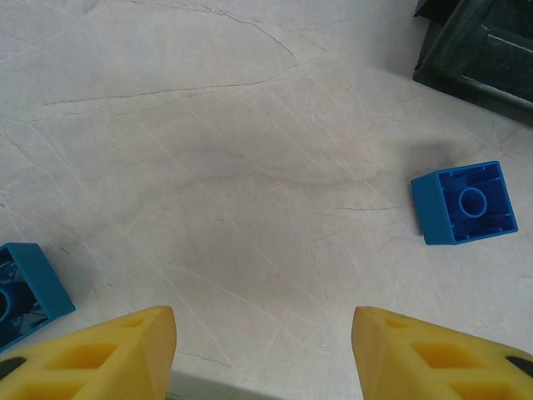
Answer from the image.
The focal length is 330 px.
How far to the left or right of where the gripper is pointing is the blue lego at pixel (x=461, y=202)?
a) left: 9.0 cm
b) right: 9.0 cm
b)
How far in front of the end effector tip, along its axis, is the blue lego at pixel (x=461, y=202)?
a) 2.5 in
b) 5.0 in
a)
